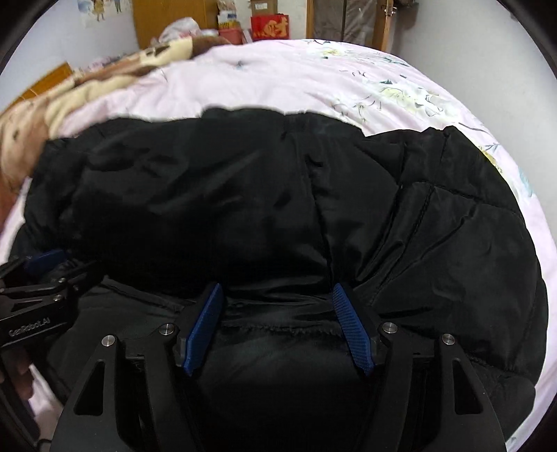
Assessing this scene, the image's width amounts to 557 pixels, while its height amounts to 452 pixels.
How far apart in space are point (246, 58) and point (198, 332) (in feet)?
2.25

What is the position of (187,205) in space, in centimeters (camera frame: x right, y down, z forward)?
(-4.7, -1.5, 10.5)

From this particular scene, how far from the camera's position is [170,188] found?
0.10 meters

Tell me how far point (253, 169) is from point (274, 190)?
1.6cm

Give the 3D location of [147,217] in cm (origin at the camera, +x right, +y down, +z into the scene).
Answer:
(-7.1, -0.9, 10.1)

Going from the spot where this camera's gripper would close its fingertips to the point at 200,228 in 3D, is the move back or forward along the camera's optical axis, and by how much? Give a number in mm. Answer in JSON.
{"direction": "back", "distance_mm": 20}

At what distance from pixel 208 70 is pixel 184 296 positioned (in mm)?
529

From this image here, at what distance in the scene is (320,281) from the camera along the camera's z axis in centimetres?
11.9

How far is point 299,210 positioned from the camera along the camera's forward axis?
11.4 cm

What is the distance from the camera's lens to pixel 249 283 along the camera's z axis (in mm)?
122

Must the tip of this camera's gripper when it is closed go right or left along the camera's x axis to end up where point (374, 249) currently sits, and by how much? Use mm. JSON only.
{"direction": "right", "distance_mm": 55}

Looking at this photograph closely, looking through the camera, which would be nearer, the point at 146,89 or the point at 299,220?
the point at 299,220

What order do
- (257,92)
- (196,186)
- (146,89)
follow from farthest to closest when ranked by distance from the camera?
(146,89), (257,92), (196,186)

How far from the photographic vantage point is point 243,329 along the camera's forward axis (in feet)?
0.36

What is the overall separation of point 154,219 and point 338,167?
0.11 m

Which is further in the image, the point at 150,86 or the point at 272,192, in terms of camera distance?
the point at 150,86

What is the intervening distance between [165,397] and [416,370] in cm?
8.7

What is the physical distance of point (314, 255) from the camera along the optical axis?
4.57 inches

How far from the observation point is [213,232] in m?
0.11

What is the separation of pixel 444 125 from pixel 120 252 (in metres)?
0.40

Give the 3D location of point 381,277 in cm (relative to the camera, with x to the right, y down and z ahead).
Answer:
(6.2, 2.6, 11.6)

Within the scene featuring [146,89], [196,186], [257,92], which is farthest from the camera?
[146,89]

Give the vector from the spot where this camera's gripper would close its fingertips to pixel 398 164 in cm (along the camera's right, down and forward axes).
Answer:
(8.6, -8.6, 0.2)

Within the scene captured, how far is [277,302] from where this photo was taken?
118 millimetres

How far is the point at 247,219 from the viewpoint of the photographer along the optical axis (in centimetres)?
11.2

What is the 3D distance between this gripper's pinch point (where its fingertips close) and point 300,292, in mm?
15

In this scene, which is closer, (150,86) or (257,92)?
(257,92)
